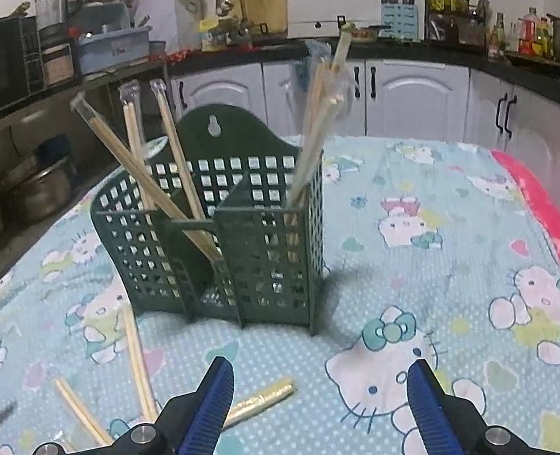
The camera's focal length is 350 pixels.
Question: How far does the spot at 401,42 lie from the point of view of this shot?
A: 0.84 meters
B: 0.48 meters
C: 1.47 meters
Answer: C

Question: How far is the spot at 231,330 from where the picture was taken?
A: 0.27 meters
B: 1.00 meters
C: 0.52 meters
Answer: A

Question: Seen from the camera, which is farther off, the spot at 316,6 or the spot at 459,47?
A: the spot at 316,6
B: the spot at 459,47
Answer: A

